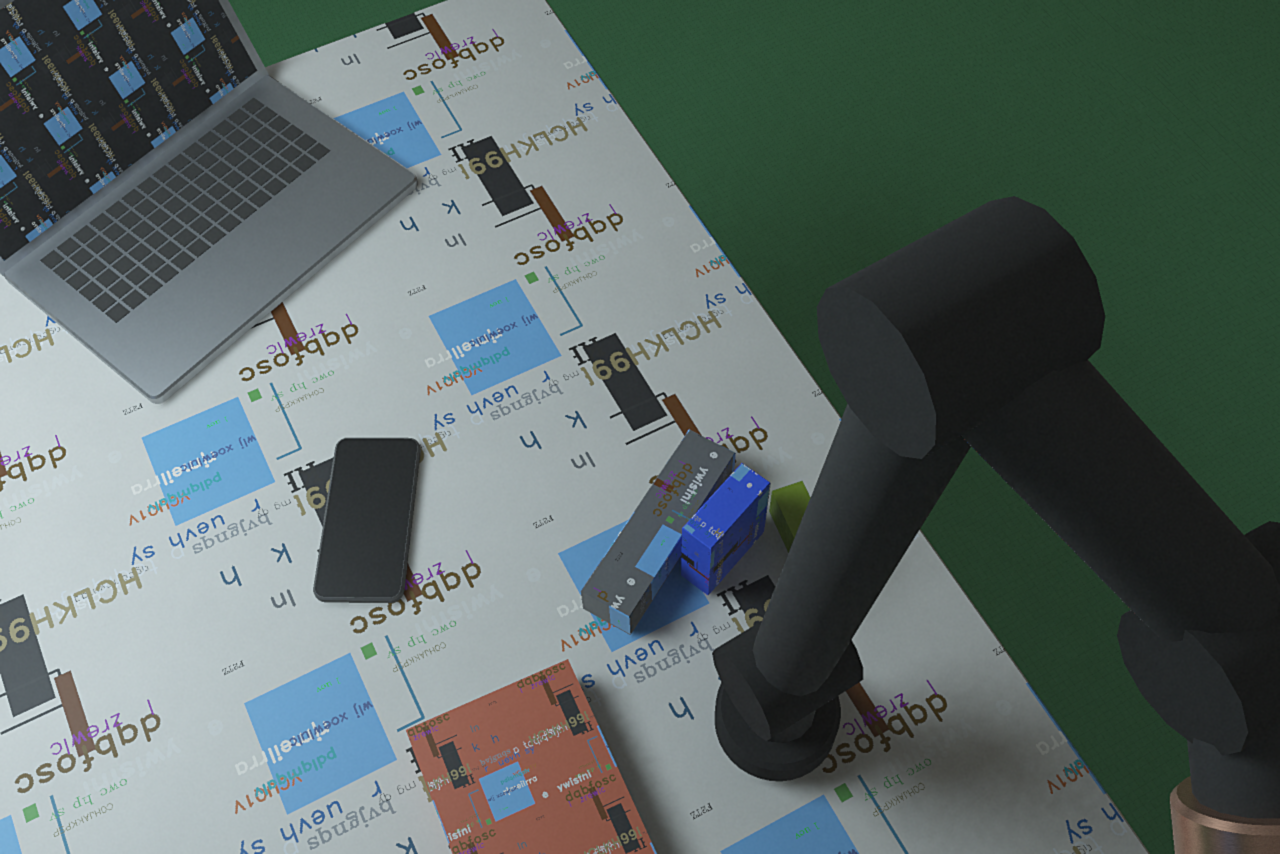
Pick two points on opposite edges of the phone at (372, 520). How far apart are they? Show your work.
Physical size ~ 7.3 cm
Edge pixels: (324, 515), (411, 525)
Size in pixels = sqrt((411 - 324)**2 + (525 - 515)**2) = 88 px
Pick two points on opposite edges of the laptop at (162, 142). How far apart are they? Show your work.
Physical size ~ 33.2 cm
Edge pixels: (22, 294), (252, 46)
Size in pixels = sqrt((252 - 22)**2 + (294 - 46)**2) = 338 px
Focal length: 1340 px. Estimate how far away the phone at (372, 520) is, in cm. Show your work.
Depth = focal length * physical size / size in pixels = 1340 * 7.3 / 88 = 111.2 cm
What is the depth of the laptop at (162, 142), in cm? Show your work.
Depth = focal length * physical size / size in pixels = 1340 * 33.2 / 338 = 131.6 cm
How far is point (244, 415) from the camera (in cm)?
116.2
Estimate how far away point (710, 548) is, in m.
0.994
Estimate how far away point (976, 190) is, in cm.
238.8
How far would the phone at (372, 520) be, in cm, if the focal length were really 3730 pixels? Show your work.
Depth = focal length * physical size / size in pixels = 3730 * 7.3 / 88 = 309.4 cm
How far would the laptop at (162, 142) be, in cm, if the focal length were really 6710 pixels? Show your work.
Depth = focal length * physical size / size in pixels = 6710 * 33.2 / 338 = 659.1 cm
